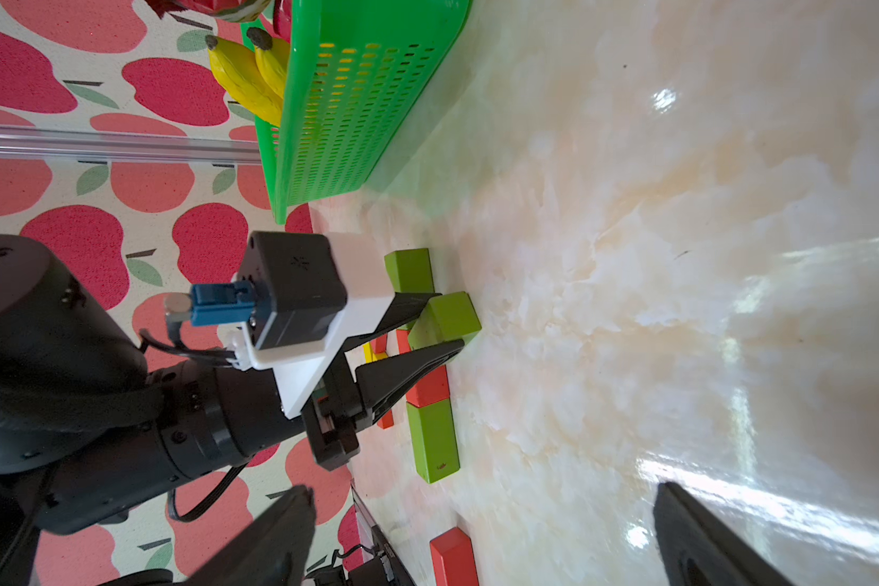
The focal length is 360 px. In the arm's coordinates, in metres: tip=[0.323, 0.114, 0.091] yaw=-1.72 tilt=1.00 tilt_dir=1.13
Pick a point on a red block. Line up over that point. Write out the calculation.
Red block: pixel (454, 564)
Going straight down, the gripper lands at: (664, 411)
Error right in the picture: about -0.151 m
Error up in the picture: about -0.198 m
Picture right, in the arm's axes = (cos(yaw), sin(yaw)) = (cos(-1.72), sin(-1.72)) = (-0.149, -0.989)
Picture up, in the arm's axes = (-sin(yaw), cos(yaw)) = (0.989, -0.149)
Move = error right * picture right + error up * picture up = -0.151 * (-0.149, -0.989) + (-0.198) * (0.989, -0.149) = (-0.173, 0.179) m
New position = tip + move = (0.323, 0.114) + (-0.173, 0.179) = (0.150, 0.293) m
Length of the move = sqrt((-0.173)^2 + 0.179^2) = 0.249 m
Lined up before the move (within 0.02 m)? 0.249 >= 0.02, so no
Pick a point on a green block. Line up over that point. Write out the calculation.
Green block: pixel (433, 434)
Going straight down, the gripper lands at: (664, 411)
Error right in the picture: about -0.175 m
Error up in the picture: about -0.094 m
Picture right, in the arm's axes = (cos(yaw), sin(yaw)) = (cos(-1.72), sin(-1.72)) = (-0.149, -0.989)
Picture up, in the arm's axes = (-sin(yaw), cos(yaw)) = (0.989, -0.149)
Move = error right * picture right + error up * picture up = -0.175 * (-0.149, -0.989) + (-0.094) * (0.989, -0.149) = (-0.067, 0.187) m
New position = tip + move = (0.323, 0.114) + (-0.067, 0.187) = (0.256, 0.301) m
Length of the move = sqrt((-0.067)^2 + 0.187^2) = 0.199 m
Lined up before the move (within 0.02 m)? 0.199 >= 0.02, so no
